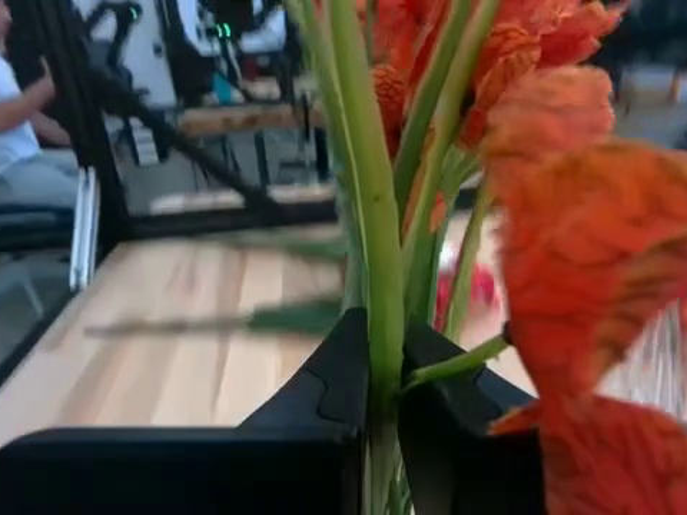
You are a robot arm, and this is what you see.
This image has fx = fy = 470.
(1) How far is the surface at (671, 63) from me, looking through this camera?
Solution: 443.0 cm
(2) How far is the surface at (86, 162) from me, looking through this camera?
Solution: 58.7 cm
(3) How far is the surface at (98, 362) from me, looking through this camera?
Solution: 41.1 cm
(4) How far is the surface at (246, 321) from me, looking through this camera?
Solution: 45.4 cm
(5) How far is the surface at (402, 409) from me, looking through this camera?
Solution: 8.6 cm
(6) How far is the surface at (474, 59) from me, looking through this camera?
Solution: 9.8 cm
